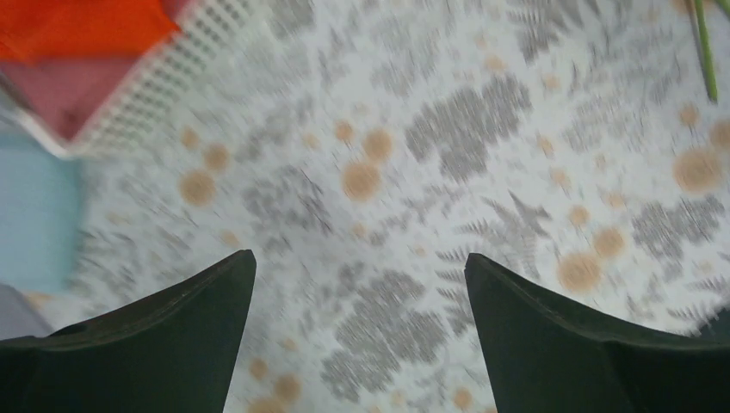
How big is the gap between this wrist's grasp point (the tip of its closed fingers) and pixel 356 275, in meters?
0.25

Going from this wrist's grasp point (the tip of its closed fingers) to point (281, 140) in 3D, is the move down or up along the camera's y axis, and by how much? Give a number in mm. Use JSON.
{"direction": "up", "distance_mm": 93}

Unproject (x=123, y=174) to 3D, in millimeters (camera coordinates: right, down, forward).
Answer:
(-276, -41, 417)

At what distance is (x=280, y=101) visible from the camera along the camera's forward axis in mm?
396

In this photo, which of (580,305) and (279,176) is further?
(279,176)

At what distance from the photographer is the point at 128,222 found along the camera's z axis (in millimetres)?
418

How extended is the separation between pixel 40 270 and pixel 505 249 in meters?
0.50

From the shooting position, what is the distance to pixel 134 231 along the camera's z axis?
41.7 cm

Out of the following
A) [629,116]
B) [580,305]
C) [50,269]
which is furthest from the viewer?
[50,269]

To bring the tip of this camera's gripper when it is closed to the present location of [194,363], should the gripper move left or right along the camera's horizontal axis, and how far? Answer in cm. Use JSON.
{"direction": "left", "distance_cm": 4.3}

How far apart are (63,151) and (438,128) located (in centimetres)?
35.6

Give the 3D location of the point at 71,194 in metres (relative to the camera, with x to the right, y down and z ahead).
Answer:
(-0.330, -0.017, 0.409)

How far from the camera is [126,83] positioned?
0.33 meters

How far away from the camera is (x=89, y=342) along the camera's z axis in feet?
0.20

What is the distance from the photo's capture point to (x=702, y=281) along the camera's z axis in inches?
14.01

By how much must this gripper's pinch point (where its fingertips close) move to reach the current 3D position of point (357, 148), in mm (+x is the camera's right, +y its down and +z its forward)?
(-7, -84, 239)

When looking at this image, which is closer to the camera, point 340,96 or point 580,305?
point 580,305

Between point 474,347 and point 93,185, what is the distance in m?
0.46

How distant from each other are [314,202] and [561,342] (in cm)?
33.4

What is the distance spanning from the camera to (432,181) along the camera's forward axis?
1.250 feet

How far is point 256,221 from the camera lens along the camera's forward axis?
0.40 metres

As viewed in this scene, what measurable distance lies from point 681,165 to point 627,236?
84mm

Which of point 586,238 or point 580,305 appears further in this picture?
point 586,238

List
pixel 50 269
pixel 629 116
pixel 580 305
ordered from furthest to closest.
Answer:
1. pixel 50 269
2. pixel 629 116
3. pixel 580 305

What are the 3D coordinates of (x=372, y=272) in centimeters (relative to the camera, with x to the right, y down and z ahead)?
(0.6, 6.5, 39.0)

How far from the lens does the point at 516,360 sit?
9.9 cm

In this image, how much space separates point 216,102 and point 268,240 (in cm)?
16.1
